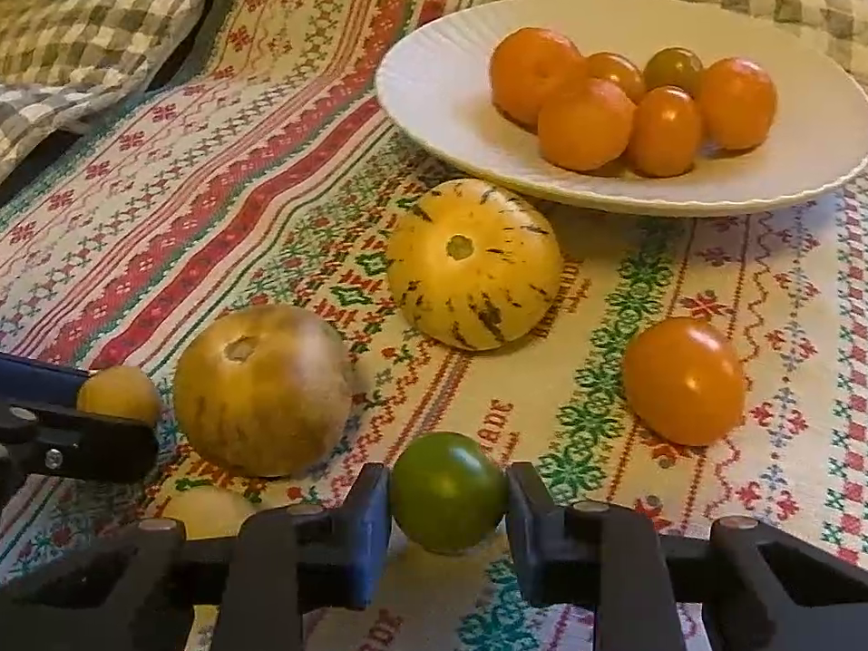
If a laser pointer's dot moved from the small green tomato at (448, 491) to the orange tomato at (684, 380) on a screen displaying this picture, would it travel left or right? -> right
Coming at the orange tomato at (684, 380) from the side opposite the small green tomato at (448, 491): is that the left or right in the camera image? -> right
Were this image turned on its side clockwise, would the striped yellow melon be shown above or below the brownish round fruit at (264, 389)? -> below
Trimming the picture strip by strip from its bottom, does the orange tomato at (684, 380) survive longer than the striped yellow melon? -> no
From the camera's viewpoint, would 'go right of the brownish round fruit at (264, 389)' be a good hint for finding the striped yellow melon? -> yes
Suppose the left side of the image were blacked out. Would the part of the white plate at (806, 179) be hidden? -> no
